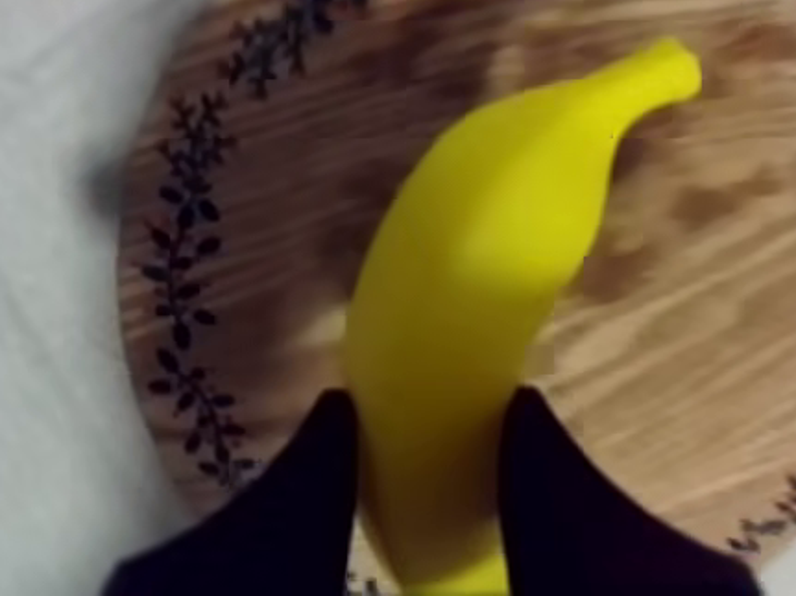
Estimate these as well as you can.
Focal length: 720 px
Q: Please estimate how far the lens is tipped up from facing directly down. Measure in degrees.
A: 22
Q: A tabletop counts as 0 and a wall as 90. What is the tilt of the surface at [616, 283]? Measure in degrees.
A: 0
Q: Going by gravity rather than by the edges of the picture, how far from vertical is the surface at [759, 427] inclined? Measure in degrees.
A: 83
